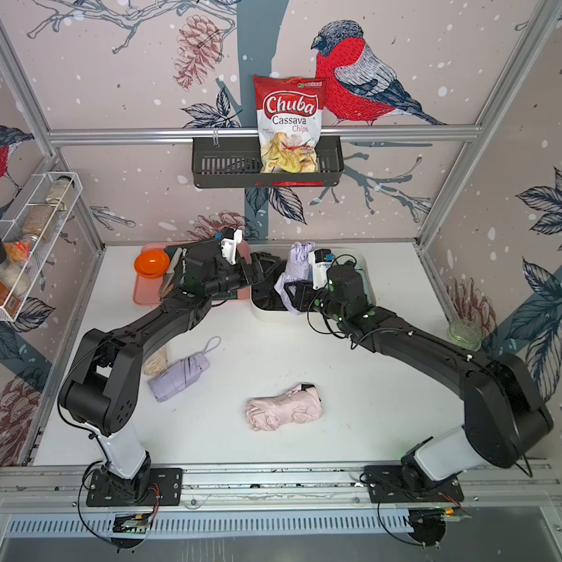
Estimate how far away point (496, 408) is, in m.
0.439
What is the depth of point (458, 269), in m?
1.114
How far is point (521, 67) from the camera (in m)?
0.801
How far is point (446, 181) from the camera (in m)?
1.079
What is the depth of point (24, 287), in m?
0.701
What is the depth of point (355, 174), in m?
1.101
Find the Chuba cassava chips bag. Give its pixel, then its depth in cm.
(290, 110), 82.8 cm
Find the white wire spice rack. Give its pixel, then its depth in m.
(24, 242), 0.714 m
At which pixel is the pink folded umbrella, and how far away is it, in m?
(303, 403), 0.814 m
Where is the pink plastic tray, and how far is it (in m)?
(148, 246), 1.209 m
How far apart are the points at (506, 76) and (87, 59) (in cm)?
101.6
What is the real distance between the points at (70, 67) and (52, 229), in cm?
39.3
